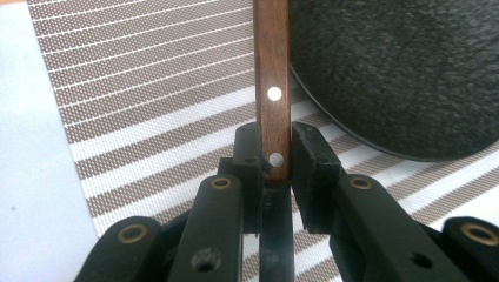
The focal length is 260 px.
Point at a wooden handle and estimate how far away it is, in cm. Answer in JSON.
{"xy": [279, 111], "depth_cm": 9.7}
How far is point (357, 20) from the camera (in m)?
0.199
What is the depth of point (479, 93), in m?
0.195
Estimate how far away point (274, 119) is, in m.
0.096
